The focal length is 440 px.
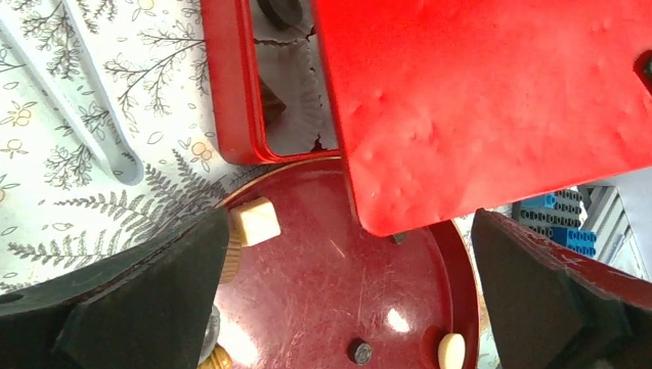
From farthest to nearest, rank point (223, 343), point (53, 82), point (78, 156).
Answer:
point (223, 343) → point (78, 156) → point (53, 82)

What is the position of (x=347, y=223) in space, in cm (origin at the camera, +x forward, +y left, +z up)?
(34.8, -1.8, -3.0)

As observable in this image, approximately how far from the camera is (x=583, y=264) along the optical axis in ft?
0.30

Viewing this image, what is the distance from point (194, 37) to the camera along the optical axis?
0.29 metres

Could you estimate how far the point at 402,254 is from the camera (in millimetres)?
379

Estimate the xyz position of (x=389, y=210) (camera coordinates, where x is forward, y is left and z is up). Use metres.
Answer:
(0.215, -0.031, -0.012)

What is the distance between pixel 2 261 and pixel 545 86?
0.29 meters

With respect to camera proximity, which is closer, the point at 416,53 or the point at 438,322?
the point at 416,53

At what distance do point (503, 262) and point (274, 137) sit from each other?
20.2 cm

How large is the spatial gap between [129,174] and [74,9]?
0.304 ft

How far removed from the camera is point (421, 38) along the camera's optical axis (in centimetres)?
20.5

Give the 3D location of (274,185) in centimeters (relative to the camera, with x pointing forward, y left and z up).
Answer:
(31.5, 3.5, 0.0)

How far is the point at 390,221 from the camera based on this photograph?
21.6cm

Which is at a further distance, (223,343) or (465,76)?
(223,343)

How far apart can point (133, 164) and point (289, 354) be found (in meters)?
0.17

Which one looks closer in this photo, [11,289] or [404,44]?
[404,44]

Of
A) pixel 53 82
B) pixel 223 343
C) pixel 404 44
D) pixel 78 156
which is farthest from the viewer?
pixel 223 343

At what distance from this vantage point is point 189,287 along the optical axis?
0.392 ft

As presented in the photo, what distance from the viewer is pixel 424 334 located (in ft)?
1.29

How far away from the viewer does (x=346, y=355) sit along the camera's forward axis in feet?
1.15

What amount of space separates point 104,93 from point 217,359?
16.9 cm

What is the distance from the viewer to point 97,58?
23.5cm

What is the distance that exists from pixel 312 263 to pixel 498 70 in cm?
19.2
